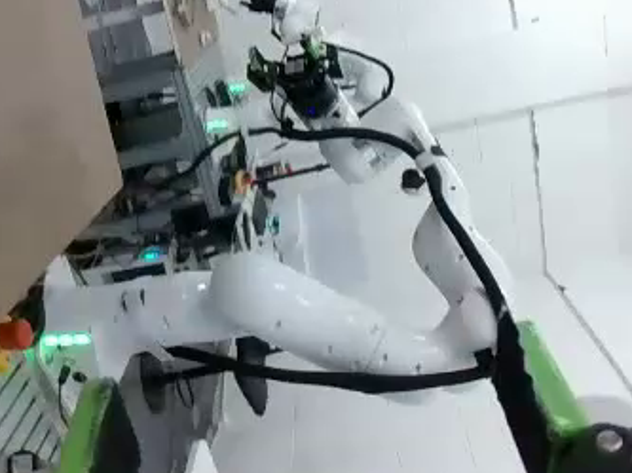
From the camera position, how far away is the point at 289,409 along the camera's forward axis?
436.1cm

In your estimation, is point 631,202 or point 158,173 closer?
point 158,173

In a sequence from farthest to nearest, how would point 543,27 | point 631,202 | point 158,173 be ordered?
point 631,202 > point 543,27 > point 158,173

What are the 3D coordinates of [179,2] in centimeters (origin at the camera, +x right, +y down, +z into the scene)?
(-54.1, -92.5, 258.2)

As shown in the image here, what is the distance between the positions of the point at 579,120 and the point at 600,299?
47.54 inches

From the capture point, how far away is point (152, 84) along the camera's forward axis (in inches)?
112.41

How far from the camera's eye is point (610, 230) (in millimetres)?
4732

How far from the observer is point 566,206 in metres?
4.705

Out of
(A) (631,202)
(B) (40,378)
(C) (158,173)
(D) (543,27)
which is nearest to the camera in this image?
(B) (40,378)

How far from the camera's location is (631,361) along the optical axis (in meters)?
3.605

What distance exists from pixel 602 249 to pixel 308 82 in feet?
14.096

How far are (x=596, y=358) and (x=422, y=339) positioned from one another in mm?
3268

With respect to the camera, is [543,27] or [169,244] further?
[543,27]

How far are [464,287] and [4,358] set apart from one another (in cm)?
64.4

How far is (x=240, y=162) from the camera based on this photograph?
3027mm

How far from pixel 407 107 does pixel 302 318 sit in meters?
0.463

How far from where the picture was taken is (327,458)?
3812mm

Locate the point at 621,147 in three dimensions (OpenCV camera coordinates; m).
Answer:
(2.136, -0.584, 4.441)

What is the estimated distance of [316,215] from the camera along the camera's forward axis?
10.790 feet

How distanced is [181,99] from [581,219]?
332.9 centimetres

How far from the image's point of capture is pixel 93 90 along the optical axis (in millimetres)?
1036

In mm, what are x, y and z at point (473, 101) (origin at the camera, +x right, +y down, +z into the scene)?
(1055, -882, 4428)
